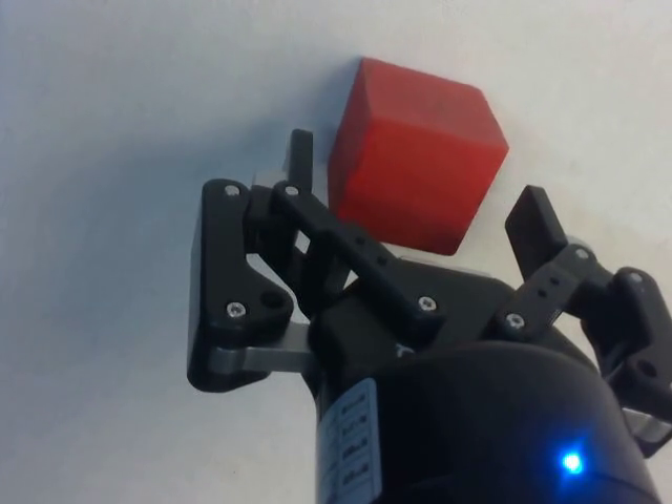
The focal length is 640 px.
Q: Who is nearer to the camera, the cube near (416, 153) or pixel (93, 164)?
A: The cube near (416, 153)
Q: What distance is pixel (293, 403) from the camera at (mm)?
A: ~370 mm
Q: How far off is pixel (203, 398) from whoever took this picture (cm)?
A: ~36.6 cm
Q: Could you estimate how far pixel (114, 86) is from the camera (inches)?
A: ~9.9 in
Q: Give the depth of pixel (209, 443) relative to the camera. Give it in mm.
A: ~392 mm
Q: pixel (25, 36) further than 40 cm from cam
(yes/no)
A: No
